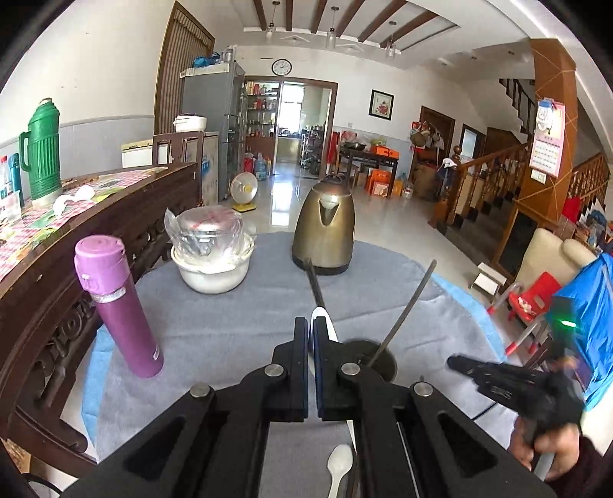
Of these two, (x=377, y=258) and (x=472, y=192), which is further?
(x=472, y=192)

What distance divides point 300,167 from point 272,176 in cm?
77.8

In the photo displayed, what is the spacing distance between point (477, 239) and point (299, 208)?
2.253m

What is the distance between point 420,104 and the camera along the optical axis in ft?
11.865

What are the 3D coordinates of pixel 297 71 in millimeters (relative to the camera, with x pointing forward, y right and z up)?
(3289, -147, 3535)

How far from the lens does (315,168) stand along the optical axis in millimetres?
4616

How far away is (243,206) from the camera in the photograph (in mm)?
2541

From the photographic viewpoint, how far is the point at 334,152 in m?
4.091

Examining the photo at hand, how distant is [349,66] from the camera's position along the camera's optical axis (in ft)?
10.614

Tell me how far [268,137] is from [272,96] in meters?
0.854

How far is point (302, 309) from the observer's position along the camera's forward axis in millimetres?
464

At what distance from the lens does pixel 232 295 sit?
18.71 inches

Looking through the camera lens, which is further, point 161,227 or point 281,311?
point 161,227

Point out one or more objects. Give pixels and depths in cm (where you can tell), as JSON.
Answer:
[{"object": "white spoon", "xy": [321, 315]}, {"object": "dark utensil holder", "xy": [370, 358], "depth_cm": 27.0}, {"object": "brass kettle", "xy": [326, 238], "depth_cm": 53.0}, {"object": "dark wooden sideboard", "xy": [38, 291]}, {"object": "white bowl", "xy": [213, 277], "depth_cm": 42.7}, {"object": "purple flask", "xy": [119, 307], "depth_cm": 20.6}]

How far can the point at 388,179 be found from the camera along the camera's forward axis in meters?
3.860

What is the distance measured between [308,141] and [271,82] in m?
1.450

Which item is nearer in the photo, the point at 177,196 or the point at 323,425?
the point at 323,425

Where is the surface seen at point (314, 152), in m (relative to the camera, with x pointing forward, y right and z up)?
(4.459, 0.183, 2.254)
